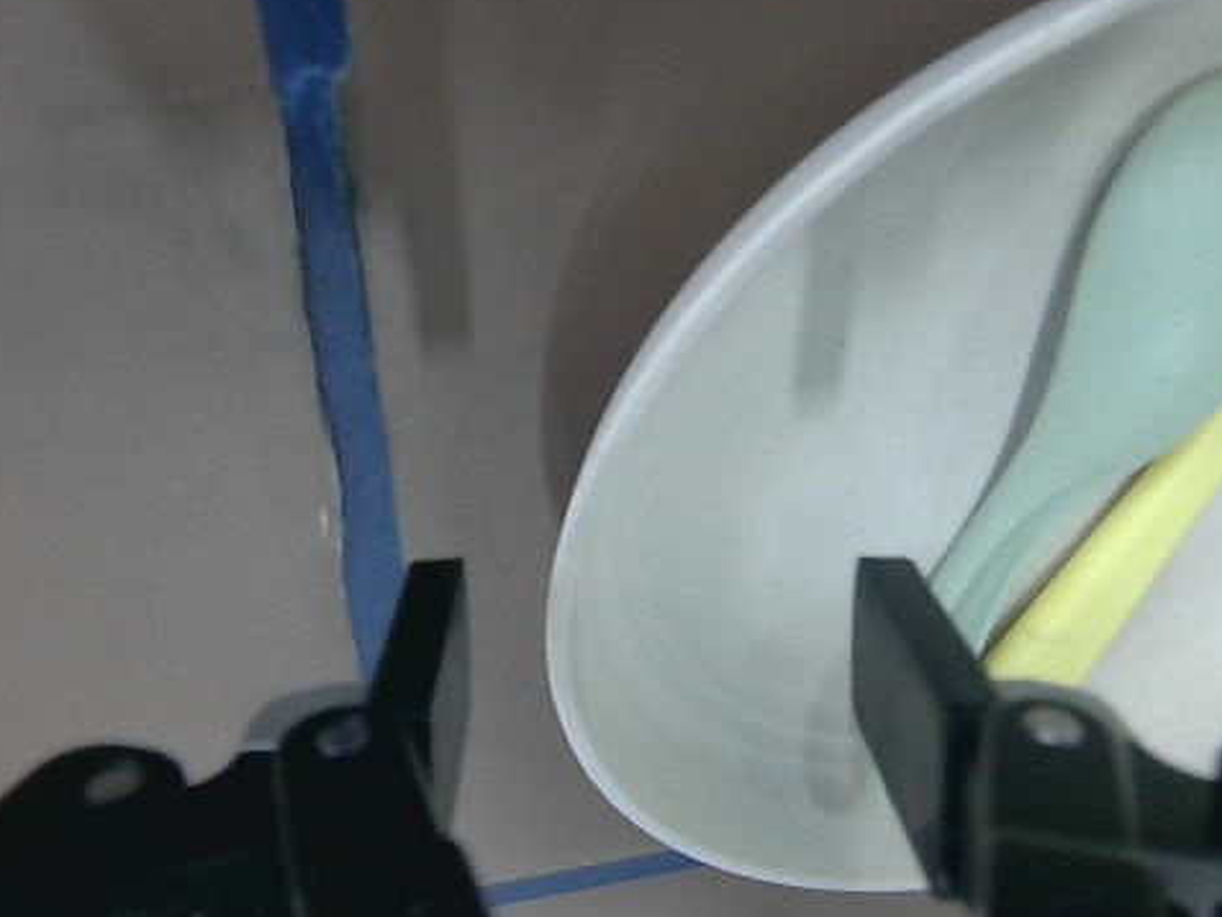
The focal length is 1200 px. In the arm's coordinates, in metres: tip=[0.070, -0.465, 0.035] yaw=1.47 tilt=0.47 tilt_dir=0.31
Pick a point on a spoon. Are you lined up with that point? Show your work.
Spoon: at (1205, 222)
Going straight down, the gripper lands at: (621, 480)
Gap right in the picture ≈ 0.087 m
Gap up in the picture ≈ 0.033 m
Picture right, in the arm's axes = (cos(yaw), sin(yaw)) = (cos(1.47), sin(1.47)) = (0.101, 0.995)
Picture up, in the arm's axes = (-sin(yaw), cos(yaw)) = (-0.995, 0.101)
Move = gap right × picture right + gap up × picture up = 0.087 × (0.101, 0.995) + 0.033 × (-0.995, 0.101) = (-0.024, 0.090) m
Target = tip + move = (0.070, -0.465) + (-0.024, 0.090) = (0.046, -0.375) m
Distance to move = √((-0.024)² + 0.090²) = 0.093 m
Lined up (within 0.02 m)? 0.093 ≥ 0.02, so no
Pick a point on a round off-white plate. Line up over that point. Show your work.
Round off-white plate: at (809, 419)
Going straight down, the gripper lands at: (621, 480)
Gap right in the picture ≈ 0.033 m
Gap up in the picture ≈ -0.003 m
Picture right, in the arm's axes = (cos(yaw), sin(yaw)) = (cos(1.47), sin(1.47)) = (0.101, 0.995)
Picture up, in the arm's axes = (-sin(yaw), cos(yaw)) = (-0.995, 0.101)
Move = gap right × picture right + gap up × picture up = 0.033 × (0.101, 0.995) + (-0.003) × (-0.995, 0.101) = (0.006, 0.033) m
Target = tip + move = (0.070, -0.465) + (0.006, 0.033) = (0.076, -0.432) m
Distance to move = √(0.006² + 0.033²) = 0.034 m
Lined up to begin with (within 0.02 m)? 0.034 ≥ 0.02, so no
